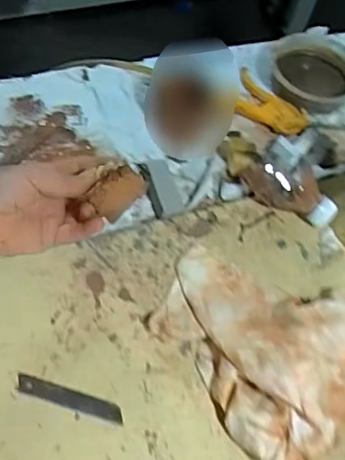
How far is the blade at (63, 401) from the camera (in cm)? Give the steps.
Endpoints: (17, 380), (122, 417)
Real span ≈ 9.8 cm
Span in the image = √((122 - 17)² + (417 - 380)²) = 111 px
Focal length ≈ 550 px
Distance = focal length · real span / span in the image = 550 · 9.8 / 111 = 48.6 cm
